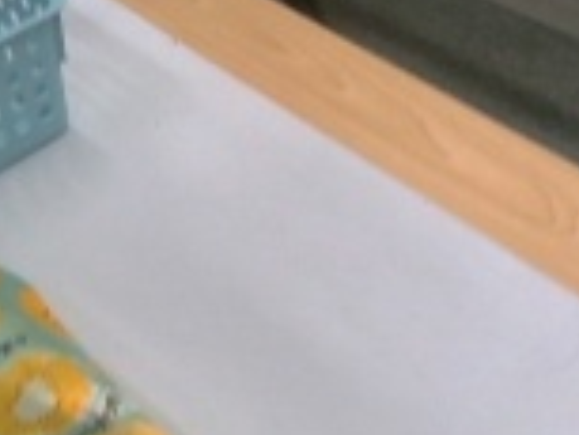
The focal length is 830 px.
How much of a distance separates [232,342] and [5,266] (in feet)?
0.394

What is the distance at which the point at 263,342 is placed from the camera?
367 millimetres

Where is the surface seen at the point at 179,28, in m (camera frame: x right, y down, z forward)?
(-0.077, -0.130, 0.569)

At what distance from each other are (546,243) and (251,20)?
10.21 inches

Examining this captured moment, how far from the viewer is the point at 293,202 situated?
1.395 ft

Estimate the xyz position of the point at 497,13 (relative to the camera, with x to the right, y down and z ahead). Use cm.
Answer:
(41.6, -41.1, 170.6)

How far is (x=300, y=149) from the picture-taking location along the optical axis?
17.78 inches

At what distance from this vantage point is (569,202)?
18.17 inches

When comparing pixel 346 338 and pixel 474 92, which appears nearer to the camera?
pixel 346 338

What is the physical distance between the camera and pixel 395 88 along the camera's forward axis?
52.8 centimetres

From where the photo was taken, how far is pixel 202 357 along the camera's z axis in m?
0.360

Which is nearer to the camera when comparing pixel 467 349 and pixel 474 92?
pixel 467 349

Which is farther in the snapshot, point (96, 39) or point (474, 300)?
point (96, 39)

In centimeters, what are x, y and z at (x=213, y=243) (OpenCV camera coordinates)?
(-3.8, 1.3, 40.6)

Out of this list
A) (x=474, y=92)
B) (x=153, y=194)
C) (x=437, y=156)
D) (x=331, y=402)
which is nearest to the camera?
(x=331, y=402)

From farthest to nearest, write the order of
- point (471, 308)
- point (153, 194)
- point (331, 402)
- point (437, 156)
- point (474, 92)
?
point (474, 92) > point (437, 156) > point (153, 194) > point (471, 308) > point (331, 402)

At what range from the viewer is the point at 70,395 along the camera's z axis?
0.322 metres

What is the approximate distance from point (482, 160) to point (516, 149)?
0.024 meters

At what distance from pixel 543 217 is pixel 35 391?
28.0cm

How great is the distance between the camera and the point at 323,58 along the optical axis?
0.548 m

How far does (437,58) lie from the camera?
1.604 meters

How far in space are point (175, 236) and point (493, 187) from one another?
0.182 m

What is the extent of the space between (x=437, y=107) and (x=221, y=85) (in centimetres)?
13.3
